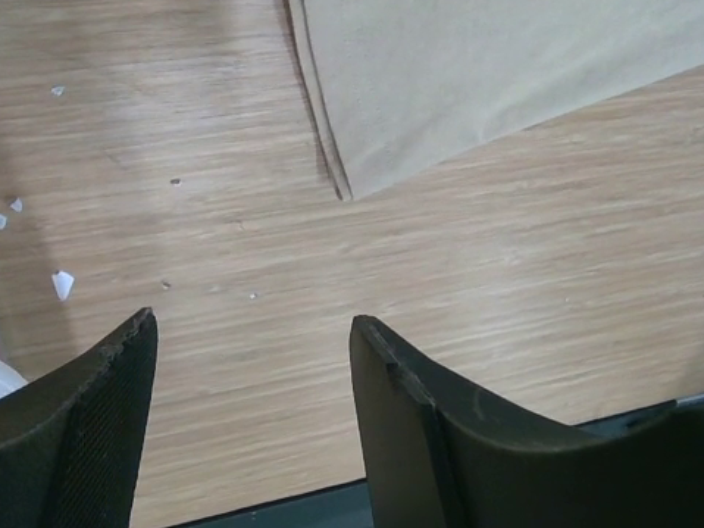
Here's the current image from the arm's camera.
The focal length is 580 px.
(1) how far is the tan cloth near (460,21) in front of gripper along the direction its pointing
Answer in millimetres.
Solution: Roughly 140 millimetres
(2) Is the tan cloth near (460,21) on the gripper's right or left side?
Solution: Right
